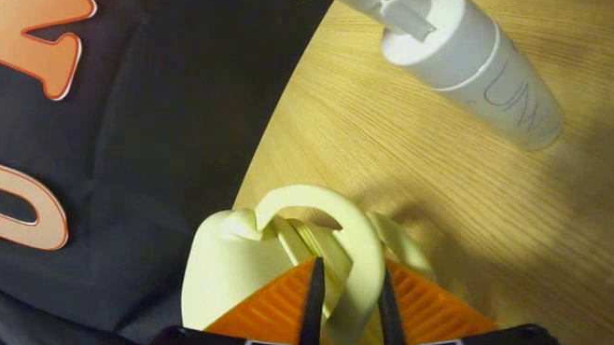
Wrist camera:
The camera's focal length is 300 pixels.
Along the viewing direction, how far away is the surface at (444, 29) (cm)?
9.4 cm
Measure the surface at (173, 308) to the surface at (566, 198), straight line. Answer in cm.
93.3 cm
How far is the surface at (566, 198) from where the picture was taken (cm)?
15.6 cm
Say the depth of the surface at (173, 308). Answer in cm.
73.6 cm
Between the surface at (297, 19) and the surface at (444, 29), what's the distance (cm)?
47.7 cm
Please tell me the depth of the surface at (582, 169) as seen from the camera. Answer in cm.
14.7 cm
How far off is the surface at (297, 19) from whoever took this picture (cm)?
48.7 cm
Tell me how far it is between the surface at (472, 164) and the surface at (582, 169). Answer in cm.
10.2 cm
